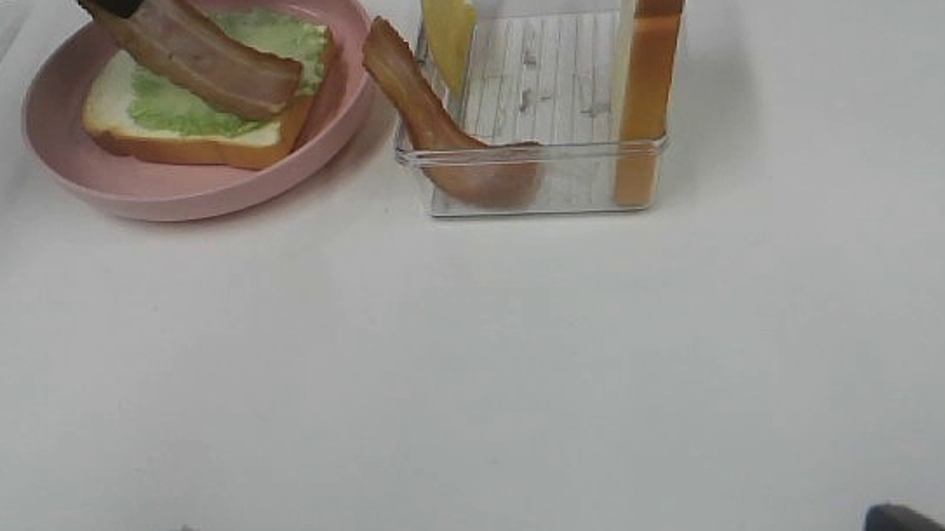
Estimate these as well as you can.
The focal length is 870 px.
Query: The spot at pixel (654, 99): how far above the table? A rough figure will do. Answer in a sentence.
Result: Its height is 3 inches.
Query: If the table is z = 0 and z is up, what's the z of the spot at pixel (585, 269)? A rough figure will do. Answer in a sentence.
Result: Its height is 0 inches.
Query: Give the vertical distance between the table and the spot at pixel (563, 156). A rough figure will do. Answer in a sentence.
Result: It's 2 inches up.
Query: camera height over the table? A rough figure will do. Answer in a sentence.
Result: It's 13 inches up.
